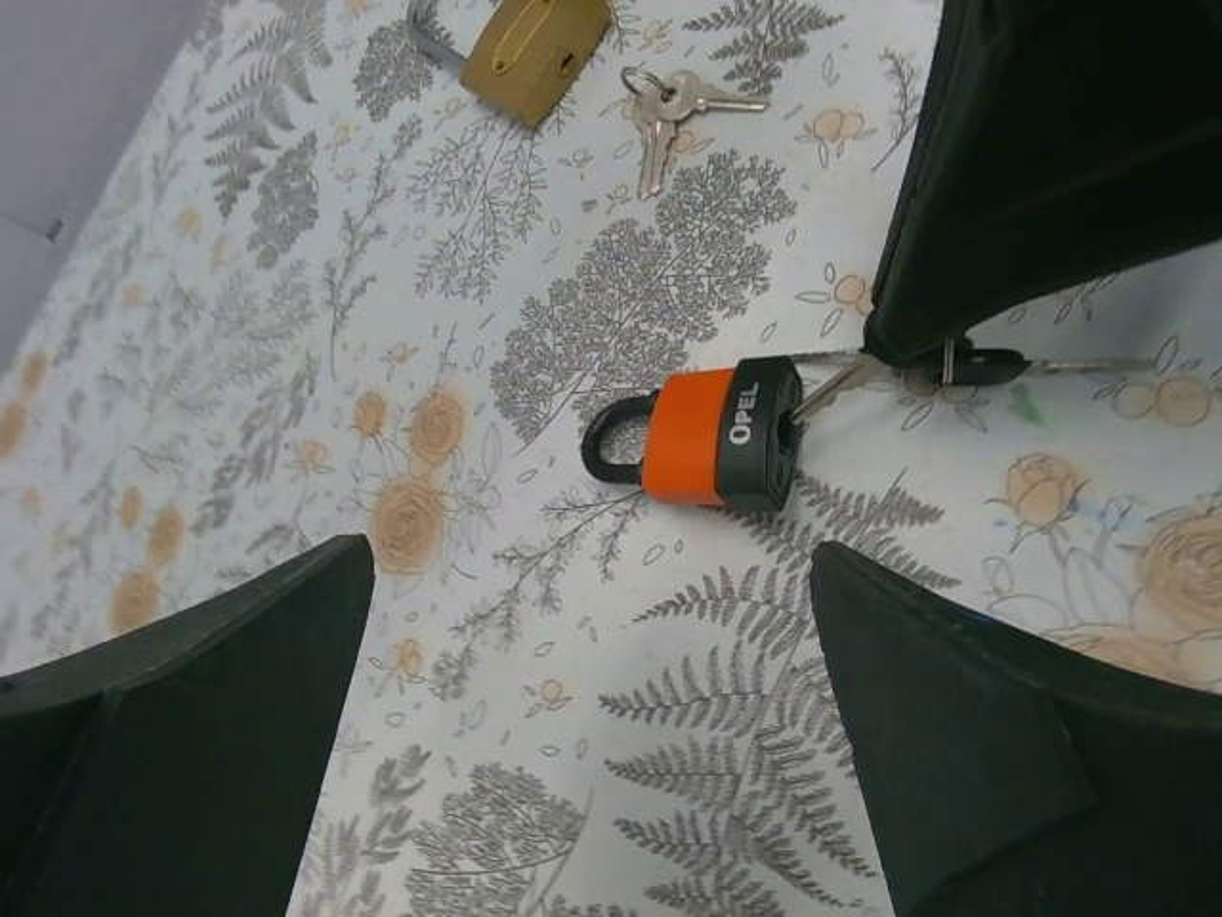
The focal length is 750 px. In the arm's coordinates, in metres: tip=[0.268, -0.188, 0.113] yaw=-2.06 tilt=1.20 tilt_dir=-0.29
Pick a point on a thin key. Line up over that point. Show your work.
Thin key: pixel (863, 367)
Going straight down, the gripper lands at: (732, 598)
Error right in the picture ≈ 0.047 m
Error up in the picture ≈ 0.056 m
Picture right, in the arm's axes = (cos(yaw), sin(yaw)) = (cos(-2.06), sin(-2.06)) = (-0.470, -0.883)
Picture up, in the arm's axes = (-sin(yaw), cos(yaw)) = (0.883, -0.470)
Move = error right × picture right + error up × picture up = 0.047 × (-0.470, -0.883) + 0.056 × (0.883, -0.470) = (0.027, -0.068) m
Target = tip + move = (0.268, -0.188) + (0.027, -0.068) = (0.295, -0.256) m
Distance to move = √(0.027² + (-0.068)²) = 0.073 m
Lined up already (within 0.02 m)? 0.073 ≥ 0.02, so no
